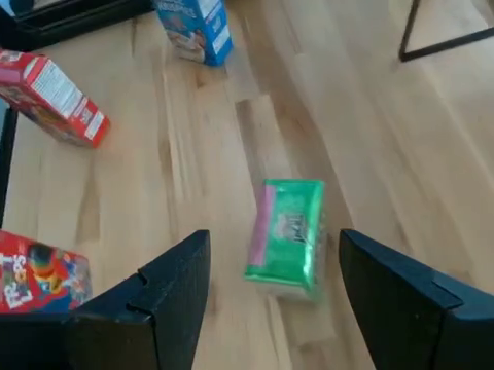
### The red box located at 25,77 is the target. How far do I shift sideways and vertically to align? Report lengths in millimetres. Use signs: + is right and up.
-230, 41

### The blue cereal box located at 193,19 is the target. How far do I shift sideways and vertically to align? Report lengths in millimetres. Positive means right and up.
-72, 101

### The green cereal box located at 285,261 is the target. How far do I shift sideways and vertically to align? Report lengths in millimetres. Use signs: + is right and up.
13, -59

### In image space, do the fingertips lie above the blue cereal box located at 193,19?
no

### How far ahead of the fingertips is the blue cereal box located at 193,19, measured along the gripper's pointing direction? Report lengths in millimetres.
330

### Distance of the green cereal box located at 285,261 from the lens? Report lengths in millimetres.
203

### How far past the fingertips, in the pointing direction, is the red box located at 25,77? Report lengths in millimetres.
246

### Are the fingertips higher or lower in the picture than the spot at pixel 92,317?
higher

